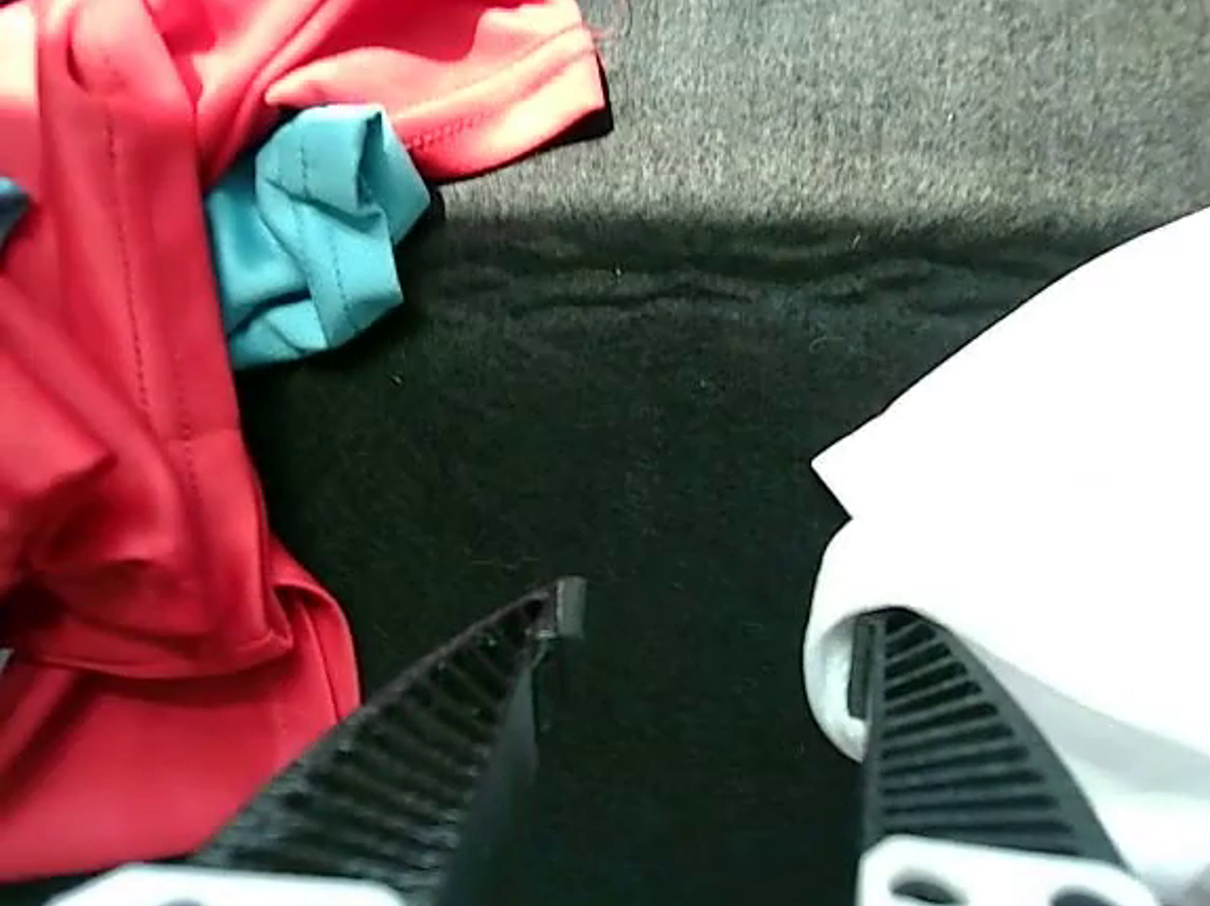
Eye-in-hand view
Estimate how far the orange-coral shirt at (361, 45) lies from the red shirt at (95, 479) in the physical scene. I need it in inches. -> 4.2 in
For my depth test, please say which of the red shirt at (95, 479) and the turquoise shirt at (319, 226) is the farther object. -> the turquoise shirt
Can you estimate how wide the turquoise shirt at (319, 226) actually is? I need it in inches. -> 1.8 in
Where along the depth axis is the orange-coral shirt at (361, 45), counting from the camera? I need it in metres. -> 0.208 m
